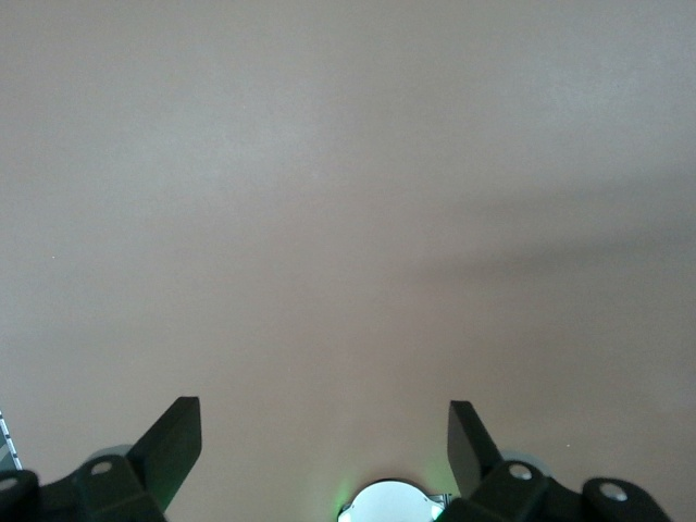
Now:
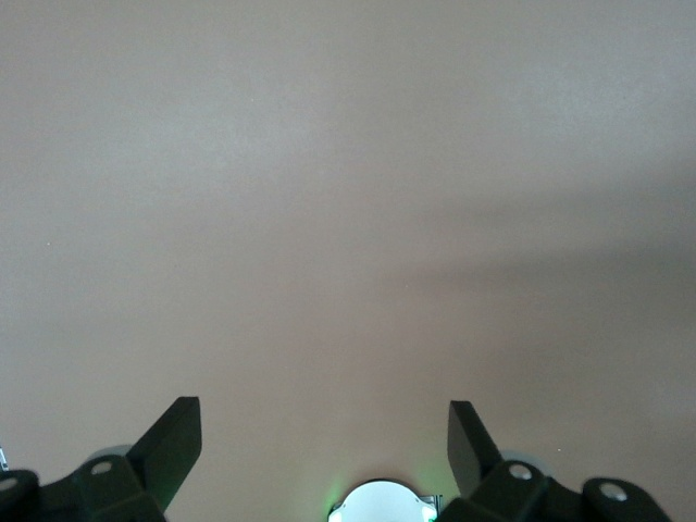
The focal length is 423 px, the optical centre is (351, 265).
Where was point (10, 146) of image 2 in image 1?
[13, 163]
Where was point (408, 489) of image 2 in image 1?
[416, 489]
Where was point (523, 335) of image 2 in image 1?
[526, 330]
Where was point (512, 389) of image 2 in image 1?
[517, 385]
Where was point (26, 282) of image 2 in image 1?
[34, 294]
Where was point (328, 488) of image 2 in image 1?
[337, 489]
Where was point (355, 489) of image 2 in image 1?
[363, 490]
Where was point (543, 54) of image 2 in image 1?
[532, 47]
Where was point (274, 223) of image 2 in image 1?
[271, 227]
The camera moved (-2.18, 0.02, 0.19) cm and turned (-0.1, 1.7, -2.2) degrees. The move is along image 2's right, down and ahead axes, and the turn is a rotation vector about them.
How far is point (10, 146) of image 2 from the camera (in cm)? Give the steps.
Same point in image 1: (13, 163)
Lens distortion: small
With the camera's turn undone = (13, 163) rotated by (0.1, -1.7, 2.2) degrees = (-4, 146)
Parallax in x = -4 − 10 = -14 px
Pixels from centre = -4 − 351 = -355 px
Depth = (focal length × move right − pixels from centre × move ahead) ÷ parallax = (423 × (-2.18) − (-355) × 0.19) ÷ (-14) = (-922.14 − (-67.45)) ÷ (-14) = -854.69 ÷ (-14) = 61.0 cm
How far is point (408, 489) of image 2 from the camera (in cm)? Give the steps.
Same point in image 1: (416, 489)
Lens distortion: small
With the camera's turn undone = (416, 489) rotated by (0.1, -1.7, 2.2) degrees = (395, 489)
Parallax in x = 395 − 408 = -13 px
Pixels from centre = 395 − 351 = 44 px
Depth = (focal length × move right − pixels from centre × move ahead) ÷ parallax = (423 × (-2.18) − 44 × 0.19) ÷ (-13) = (-922.14 − 8.36) ÷ (-13) = -930.5 ÷ (-13) = 71.6 cm
